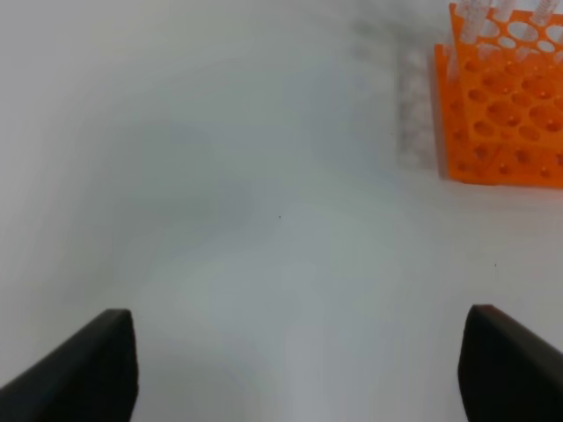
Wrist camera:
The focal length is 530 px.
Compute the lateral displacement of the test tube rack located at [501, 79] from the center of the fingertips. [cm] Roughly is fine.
right by 19
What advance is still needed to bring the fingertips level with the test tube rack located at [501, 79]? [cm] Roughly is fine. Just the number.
39
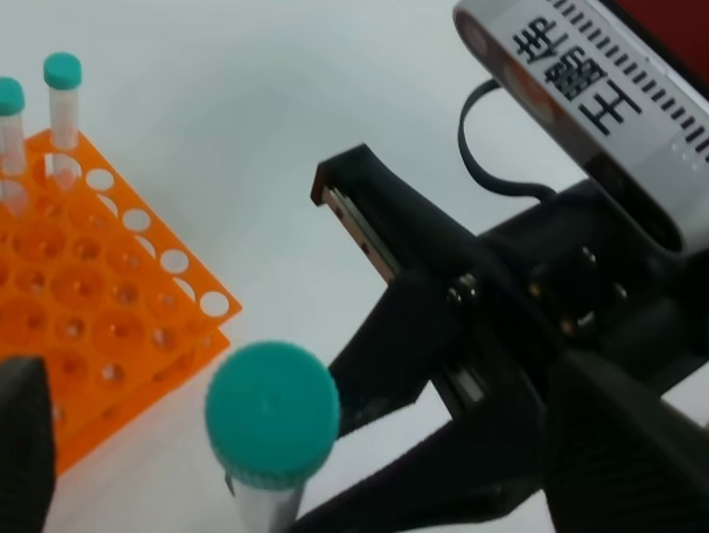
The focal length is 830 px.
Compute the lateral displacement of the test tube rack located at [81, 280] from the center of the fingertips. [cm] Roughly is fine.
left by 12
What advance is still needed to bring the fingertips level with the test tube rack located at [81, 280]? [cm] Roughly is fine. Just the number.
33
